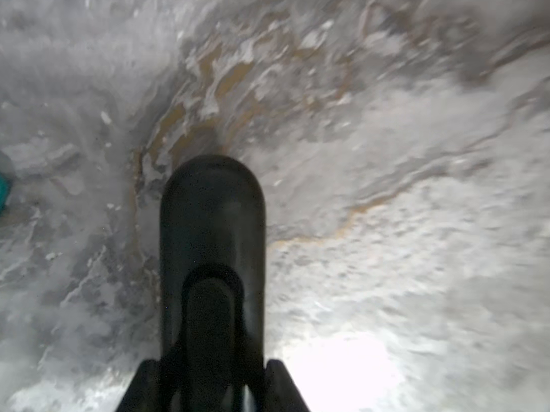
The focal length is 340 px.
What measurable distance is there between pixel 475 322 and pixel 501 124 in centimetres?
6.2

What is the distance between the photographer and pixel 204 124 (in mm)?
102

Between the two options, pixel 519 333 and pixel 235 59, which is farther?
pixel 519 333

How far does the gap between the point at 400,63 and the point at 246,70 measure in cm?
4.9

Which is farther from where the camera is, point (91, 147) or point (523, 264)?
point (523, 264)

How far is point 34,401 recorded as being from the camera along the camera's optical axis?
0.10 meters

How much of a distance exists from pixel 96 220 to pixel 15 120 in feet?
0.12

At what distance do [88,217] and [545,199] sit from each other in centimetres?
14.9

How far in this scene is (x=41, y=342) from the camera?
0.320ft

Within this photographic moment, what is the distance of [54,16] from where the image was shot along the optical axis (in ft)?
0.29

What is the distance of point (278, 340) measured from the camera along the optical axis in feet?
0.38

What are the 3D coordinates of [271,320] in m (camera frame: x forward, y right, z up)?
(0.114, -0.002, -0.035)

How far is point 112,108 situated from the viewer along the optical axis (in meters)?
0.10

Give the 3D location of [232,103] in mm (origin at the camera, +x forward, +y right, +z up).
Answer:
(103, -14, 30)

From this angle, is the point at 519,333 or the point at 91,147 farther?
the point at 519,333

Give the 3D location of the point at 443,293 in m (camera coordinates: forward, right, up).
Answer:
(0.126, 0.054, -0.027)

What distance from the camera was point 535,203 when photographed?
0.13 metres

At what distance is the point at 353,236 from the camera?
0.382 feet

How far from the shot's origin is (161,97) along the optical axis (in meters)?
0.10

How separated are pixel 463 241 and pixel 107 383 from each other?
0.12 m

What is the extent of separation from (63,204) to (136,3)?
6.1cm
